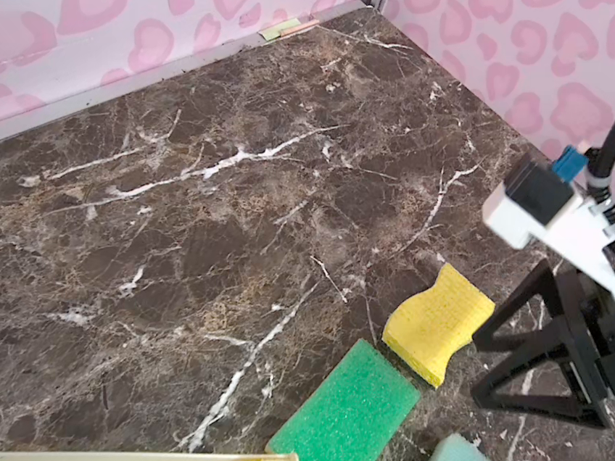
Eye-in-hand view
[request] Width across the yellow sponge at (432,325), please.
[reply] 6.3 centimetres.
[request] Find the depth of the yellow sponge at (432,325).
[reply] 44.1 centimetres.
